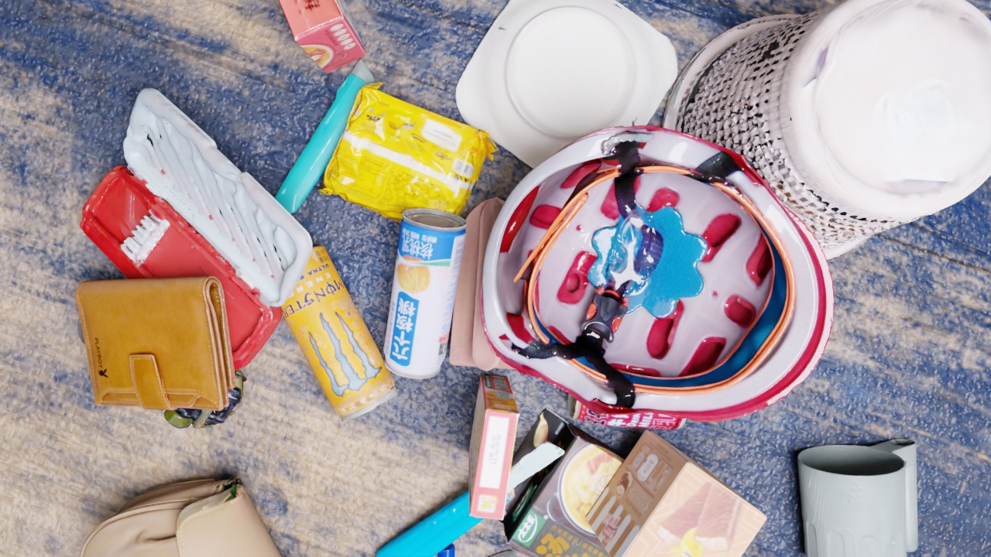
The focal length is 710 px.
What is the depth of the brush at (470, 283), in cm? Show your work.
Edge pixels: (477, 205), (485, 371)
Physical size parallel to the image plane ≈ 14.2 cm
Size in the image = sqrt((485 - 477)^2 + (371 - 205)^2) = 166 px
Distance from the camera = focal length * physical size / size in the image = 710 * 14.2 / 166 = 60.7 cm
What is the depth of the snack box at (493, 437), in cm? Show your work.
Edge pixels: (502, 375), (481, 518)
Physical size parallel to the image plane ≈ 11.6 cm
Size in the image = sqrt((502 - 481)^2 + (518 - 375)^2) = 145 px
Distance from the camera = focal length * physical size / size in the image = 710 * 11.6 / 145 = 56.8 cm
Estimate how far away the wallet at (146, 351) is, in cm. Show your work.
Edge pixels: (85, 343), (230, 344)
Physical size parallel to the image plane ≈ 11.7 cm
Size in the image = sqrt((230 - 85)^2 + (344 - 343)^2) = 145 px
Distance from the camera = focal length * physical size / size in the image = 710 * 11.7 / 145 = 57.3 cm
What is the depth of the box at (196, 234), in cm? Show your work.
Edge pixels: (108, 172), (278, 323)
Physical size parallel to the image plane ≈ 18.6 cm
Size in the image = sqrt((278 - 108)^2 + (323 - 172)^2) = 227 px
Distance from the camera = focal length * physical size / size in the image = 710 * 18.6 / 227 = 58.2 cm
